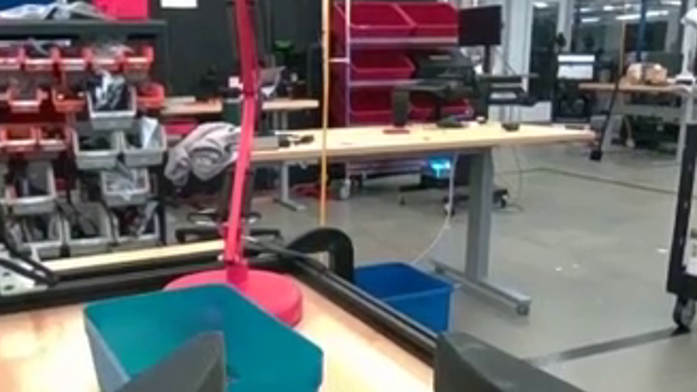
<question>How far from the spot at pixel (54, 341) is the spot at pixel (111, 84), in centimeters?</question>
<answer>174.9</answer>
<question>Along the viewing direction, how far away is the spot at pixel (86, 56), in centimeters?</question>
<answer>224.4</answer>
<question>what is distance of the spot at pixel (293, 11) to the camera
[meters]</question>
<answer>4.031</answer>
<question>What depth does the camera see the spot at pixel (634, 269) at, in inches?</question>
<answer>136.9</answer>
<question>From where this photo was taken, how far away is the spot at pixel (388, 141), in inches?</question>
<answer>102.8</answer>
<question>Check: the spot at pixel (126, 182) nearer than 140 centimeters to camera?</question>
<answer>nope</answer>
